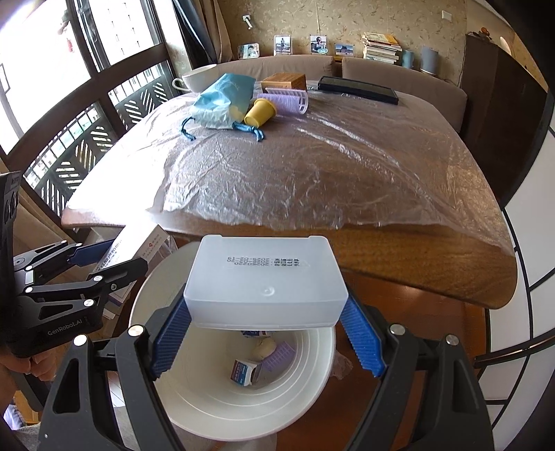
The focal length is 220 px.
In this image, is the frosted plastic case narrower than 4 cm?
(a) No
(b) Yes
(a)
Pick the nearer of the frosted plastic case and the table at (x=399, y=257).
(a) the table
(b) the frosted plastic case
(b)
